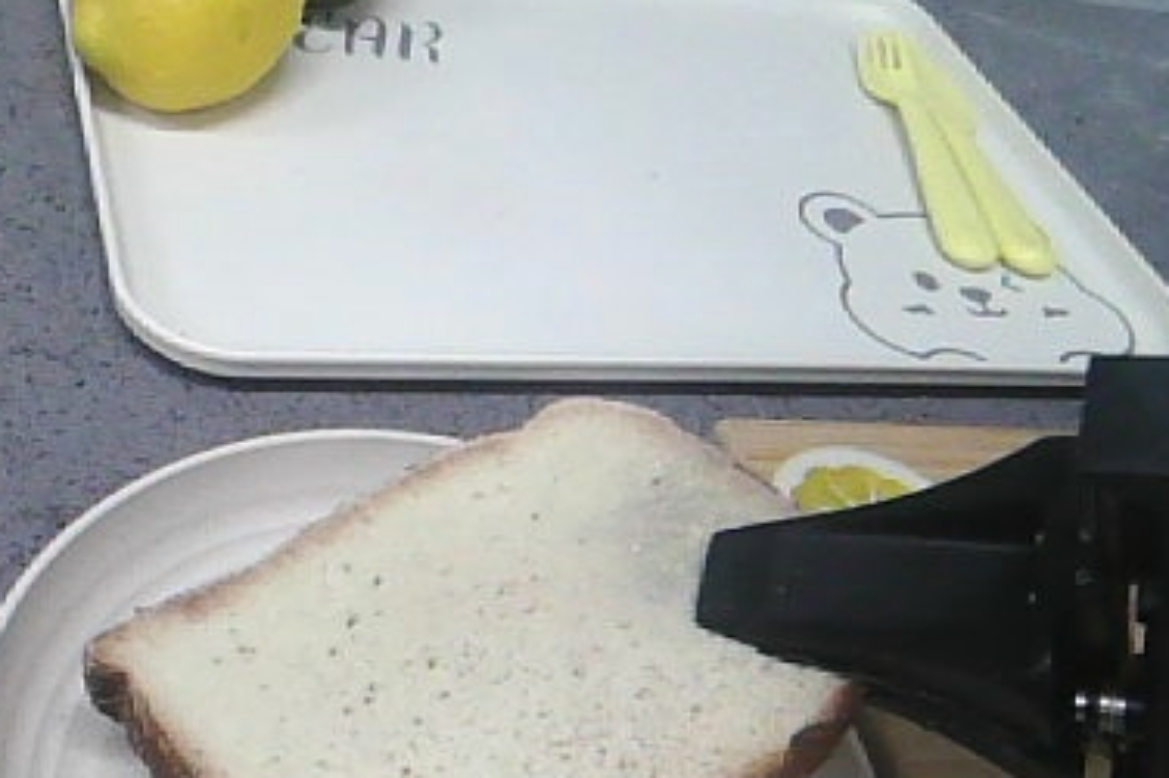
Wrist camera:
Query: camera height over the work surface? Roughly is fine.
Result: 0.28 metres
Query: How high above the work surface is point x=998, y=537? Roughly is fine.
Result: 0.11 metres
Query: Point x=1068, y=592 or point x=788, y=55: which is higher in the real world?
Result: point x=1068, y=592
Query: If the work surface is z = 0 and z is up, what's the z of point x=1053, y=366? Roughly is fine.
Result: 0.00 metres
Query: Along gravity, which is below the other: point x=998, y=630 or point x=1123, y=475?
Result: point x=998, y=630
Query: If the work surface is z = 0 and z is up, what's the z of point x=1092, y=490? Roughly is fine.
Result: 0.15 metres
